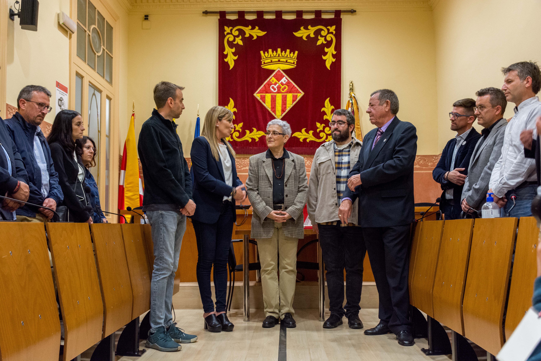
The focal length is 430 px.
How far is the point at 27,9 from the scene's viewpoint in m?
3.31

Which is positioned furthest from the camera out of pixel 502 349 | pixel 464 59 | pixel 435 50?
pixel 435 50

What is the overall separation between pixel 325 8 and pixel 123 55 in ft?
9.51

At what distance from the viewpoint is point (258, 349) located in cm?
248

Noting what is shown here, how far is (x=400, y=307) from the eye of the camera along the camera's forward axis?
8.54ft

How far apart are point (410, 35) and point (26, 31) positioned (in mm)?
4768

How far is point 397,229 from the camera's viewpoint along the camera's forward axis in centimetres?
263

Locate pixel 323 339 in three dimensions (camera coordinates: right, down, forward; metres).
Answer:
(0.33, 1.00, 2.70)

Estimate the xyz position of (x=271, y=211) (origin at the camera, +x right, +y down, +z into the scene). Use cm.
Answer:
(1, 22, 304)

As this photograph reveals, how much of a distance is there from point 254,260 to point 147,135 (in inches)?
80.0

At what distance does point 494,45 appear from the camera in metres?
4.29

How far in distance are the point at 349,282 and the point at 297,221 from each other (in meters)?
0.56

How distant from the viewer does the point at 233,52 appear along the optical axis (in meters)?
6.07

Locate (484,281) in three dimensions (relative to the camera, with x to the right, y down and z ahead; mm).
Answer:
(855, 402, 1725)

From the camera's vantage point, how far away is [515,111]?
98.7 inches

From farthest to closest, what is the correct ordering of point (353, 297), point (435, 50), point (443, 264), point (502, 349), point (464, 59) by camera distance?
point (435, 50)
point (464, 59)
point (353, 297)
point (443, 264)
point (502, 349)

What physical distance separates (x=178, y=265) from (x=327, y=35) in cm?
401

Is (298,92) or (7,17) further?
(298,92)

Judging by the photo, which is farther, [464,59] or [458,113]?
[464,59]

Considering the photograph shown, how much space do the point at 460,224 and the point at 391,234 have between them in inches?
25.8

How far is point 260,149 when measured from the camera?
5973 millimetres

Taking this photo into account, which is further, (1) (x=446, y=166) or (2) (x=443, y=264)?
(1) (x=446, y=166)

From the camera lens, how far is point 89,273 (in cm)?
184
